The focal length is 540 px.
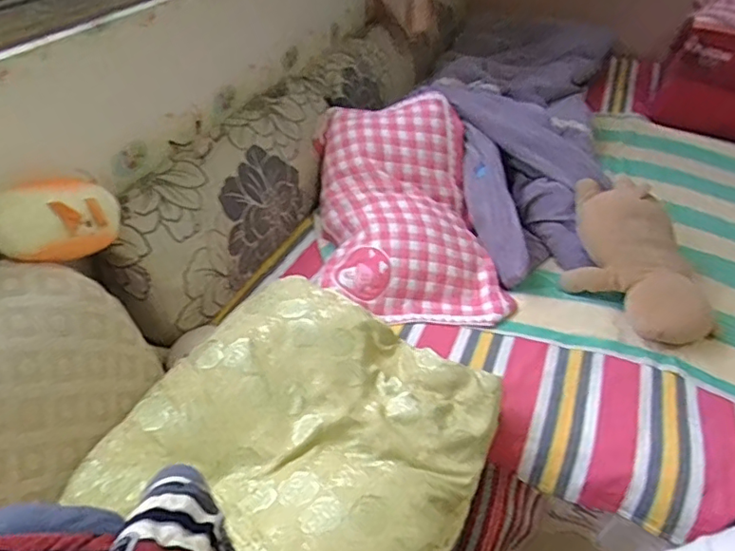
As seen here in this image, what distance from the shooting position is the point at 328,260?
4.030 ft

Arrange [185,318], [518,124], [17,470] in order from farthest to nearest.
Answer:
[518,124], [185,318], [17,470]

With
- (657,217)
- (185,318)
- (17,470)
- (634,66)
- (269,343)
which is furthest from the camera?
(634,66)

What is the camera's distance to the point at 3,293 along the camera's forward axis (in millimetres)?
752

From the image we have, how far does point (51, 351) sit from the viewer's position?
0.760 m

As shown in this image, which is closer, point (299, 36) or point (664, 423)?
point (664, 423)

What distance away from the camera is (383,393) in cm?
90.1

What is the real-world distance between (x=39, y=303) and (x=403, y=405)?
1.833 ft

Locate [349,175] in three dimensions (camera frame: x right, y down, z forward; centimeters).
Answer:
(-4.3, -24.3, 131.9)

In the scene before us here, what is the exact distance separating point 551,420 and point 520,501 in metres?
0.149

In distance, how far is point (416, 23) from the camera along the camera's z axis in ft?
5.737

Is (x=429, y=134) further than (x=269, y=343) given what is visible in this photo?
Yes

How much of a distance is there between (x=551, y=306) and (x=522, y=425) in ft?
1.142

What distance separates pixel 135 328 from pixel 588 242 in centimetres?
96.9

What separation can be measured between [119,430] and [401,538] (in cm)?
44.0

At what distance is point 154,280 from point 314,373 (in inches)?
13.52

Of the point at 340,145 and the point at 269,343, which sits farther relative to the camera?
the point at 340,145

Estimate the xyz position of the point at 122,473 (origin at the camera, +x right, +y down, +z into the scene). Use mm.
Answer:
(-343, 277, 761)

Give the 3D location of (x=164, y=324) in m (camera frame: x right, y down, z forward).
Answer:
(-0.384, 0.093, 1.028)

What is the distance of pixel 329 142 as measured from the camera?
1.403 meters

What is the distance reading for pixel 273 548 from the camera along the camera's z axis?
0.703 m

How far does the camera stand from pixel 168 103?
109.1cm

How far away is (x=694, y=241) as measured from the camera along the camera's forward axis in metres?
1.364
